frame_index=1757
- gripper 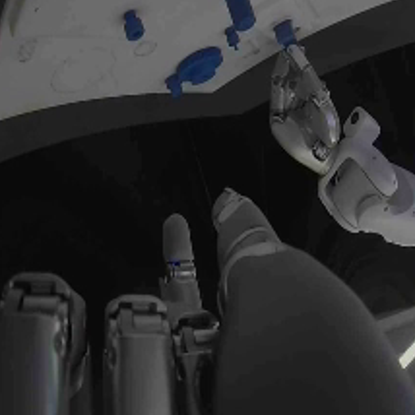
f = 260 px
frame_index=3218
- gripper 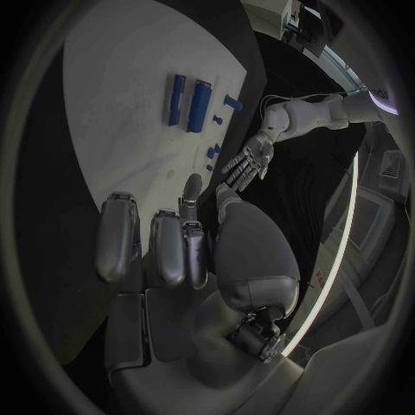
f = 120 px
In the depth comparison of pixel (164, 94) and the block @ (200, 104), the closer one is pixel (164, 94).
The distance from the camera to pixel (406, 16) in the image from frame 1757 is 36.3 centimetres.
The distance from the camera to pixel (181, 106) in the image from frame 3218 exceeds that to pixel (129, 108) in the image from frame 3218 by 4.8 centimetres.
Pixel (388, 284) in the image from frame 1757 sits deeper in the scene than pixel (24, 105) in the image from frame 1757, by 111.0 centimetres.
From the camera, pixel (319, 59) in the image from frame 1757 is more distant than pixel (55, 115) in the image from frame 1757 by 25.0 centimetres.
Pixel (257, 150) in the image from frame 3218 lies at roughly 33.7 centimetres from the camera.
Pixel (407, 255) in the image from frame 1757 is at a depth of 120.5 centimetres.
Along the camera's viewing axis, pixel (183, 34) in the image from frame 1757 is 24.2 centimetres out.
